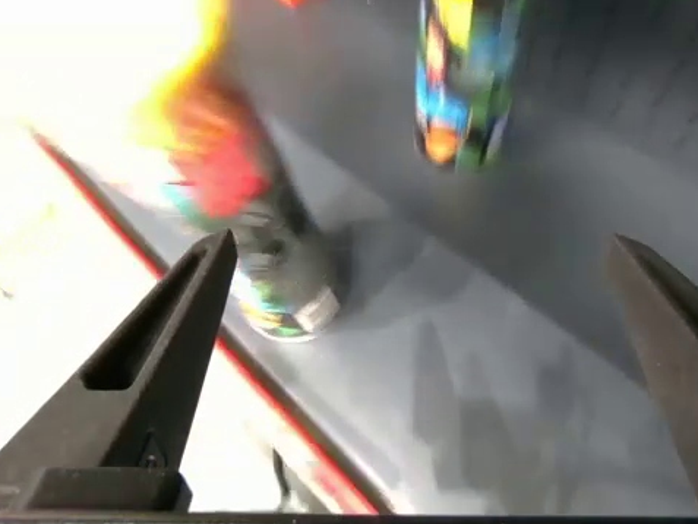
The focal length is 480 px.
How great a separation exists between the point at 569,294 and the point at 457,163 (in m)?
0.129

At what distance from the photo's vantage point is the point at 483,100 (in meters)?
0.298

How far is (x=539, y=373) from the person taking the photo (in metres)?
0.282

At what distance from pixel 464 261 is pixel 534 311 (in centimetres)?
5.8

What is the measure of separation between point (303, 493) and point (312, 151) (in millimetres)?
254

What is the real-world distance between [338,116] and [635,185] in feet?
0.791

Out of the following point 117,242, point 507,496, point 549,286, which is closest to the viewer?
point 507,496

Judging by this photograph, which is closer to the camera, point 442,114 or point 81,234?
point 442,114

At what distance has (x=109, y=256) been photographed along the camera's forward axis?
37.0 cm

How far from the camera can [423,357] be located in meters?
0.300

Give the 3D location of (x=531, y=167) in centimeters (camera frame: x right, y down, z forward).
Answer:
(14.0, -7.2, 35.5)

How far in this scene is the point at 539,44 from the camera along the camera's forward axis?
0.339 meters

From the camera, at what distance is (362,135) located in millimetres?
398

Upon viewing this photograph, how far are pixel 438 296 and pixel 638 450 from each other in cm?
14.6

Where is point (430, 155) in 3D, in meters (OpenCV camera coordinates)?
(0.064, -0.082, 0.365)

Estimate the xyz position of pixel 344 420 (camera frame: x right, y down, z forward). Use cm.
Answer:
(-0.2, 9.6, 29.0)

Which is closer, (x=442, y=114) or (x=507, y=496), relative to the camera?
(x=507, y=496)

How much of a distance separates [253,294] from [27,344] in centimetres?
22.1

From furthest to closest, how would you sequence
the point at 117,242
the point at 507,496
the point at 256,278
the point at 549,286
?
the point at 117,242
the point at 549,286
the point at 507,496
the point at 256,278

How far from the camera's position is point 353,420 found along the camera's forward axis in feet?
0.950

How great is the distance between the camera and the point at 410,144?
15.23 inches

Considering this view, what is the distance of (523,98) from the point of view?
0.385 meters

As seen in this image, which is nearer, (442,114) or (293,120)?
(442,114)
